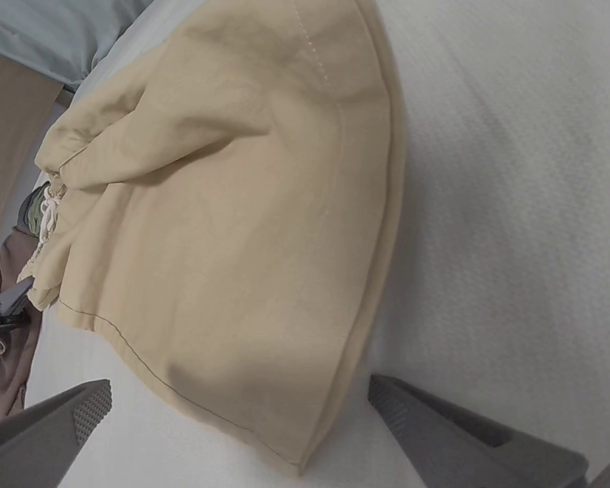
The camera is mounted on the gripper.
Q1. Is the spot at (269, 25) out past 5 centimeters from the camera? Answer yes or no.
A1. yes

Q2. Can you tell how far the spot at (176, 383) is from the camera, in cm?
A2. About 11.2 centimeters.

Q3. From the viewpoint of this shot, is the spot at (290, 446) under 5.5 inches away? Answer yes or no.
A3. yes

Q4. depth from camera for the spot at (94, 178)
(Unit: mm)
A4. Somewhere near 175 millimeters.

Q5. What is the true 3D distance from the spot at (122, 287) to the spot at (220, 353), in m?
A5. I'd say 0.108 meters.

